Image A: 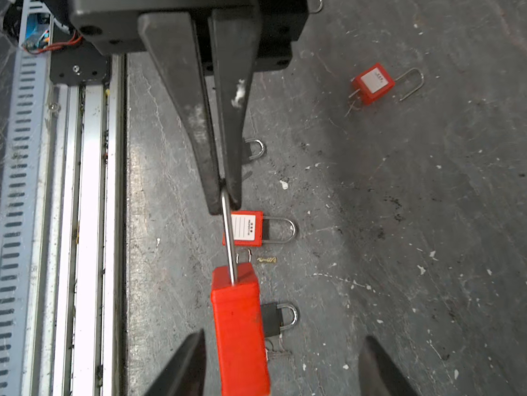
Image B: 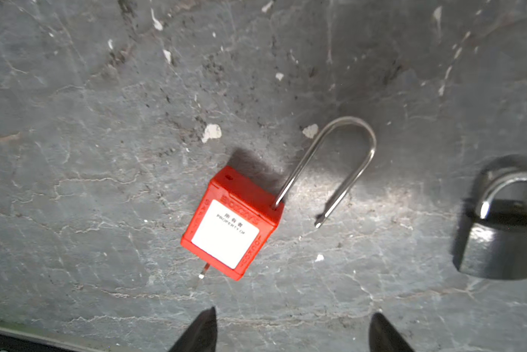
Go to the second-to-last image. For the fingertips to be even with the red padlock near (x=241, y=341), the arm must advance 3 centimetres.
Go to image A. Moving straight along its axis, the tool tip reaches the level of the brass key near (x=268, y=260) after 23 centimetres.
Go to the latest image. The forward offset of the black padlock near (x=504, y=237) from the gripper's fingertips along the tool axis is 3 centimetres.
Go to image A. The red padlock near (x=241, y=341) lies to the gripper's left.
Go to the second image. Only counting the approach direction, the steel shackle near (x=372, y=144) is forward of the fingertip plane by 5 centimetres.
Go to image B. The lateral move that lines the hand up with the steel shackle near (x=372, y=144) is 4 centimetres to the right.
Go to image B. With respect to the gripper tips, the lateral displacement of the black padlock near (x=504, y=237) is 10 centimetres to the right.
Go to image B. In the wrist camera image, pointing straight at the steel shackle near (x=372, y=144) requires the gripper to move up.
